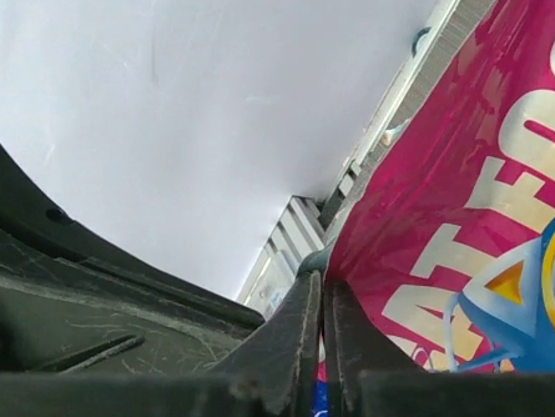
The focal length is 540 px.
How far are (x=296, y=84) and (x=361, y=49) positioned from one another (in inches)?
3.12

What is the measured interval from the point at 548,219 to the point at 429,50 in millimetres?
419

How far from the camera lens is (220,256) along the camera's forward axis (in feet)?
2.336

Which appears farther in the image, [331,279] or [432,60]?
[432,60]

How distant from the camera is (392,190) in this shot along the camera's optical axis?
0.129m

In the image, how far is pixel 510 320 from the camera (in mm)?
150

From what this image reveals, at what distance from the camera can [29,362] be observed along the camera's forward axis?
0.539 feet

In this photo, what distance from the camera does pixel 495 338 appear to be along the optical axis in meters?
0.154

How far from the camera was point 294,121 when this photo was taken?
60.7 centimetres

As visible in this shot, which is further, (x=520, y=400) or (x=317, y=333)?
(x=317, y=333)

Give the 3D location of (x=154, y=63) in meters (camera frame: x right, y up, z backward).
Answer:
(-0.110, 0.131, -0.507)

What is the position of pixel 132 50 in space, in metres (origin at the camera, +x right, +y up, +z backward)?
(-0.125, 0.138, -0.493)

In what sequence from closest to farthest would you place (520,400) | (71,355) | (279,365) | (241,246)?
1. (520,400)
2. (279,365)
3. (71,355)
4. (241,246)

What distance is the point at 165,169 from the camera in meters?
0.589

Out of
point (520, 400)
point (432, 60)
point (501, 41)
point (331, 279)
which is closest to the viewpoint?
point (520, 400)

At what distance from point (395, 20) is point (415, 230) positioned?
1.580ft

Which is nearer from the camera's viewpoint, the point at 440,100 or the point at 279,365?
the point at 279,365

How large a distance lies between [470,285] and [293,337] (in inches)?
2.82

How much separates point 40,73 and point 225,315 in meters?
0.397

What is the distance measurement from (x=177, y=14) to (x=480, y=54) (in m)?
0.416

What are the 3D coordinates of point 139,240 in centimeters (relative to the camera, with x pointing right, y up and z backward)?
(-15.7, -3.7, -64.2)

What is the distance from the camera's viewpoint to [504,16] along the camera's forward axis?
0.361ft

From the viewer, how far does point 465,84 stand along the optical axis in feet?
0.384
